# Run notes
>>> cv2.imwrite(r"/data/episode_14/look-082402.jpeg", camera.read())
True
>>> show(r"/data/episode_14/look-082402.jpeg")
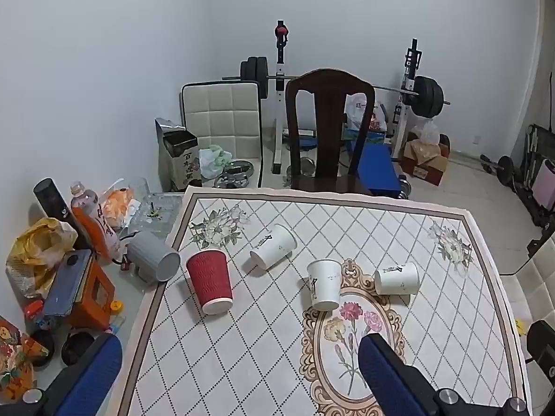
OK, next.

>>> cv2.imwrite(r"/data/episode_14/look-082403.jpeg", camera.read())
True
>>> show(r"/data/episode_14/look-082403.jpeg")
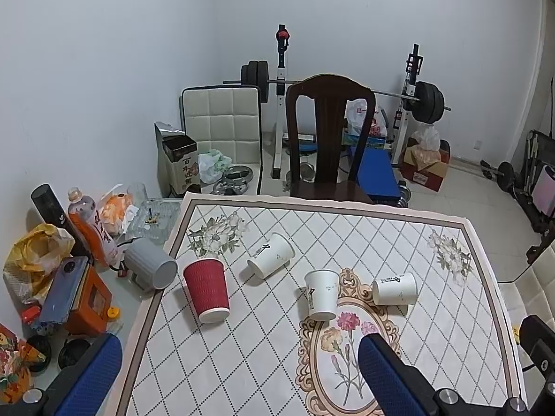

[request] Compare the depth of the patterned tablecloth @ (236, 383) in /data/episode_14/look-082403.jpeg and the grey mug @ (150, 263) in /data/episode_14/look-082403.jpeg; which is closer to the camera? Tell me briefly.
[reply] The patterned tablecloth is nearer.
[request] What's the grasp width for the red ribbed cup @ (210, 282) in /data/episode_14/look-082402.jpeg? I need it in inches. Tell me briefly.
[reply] roughly 3.1 inches
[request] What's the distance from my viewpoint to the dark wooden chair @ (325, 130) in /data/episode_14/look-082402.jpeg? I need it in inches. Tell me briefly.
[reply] I'd estimate 49.3 inches.
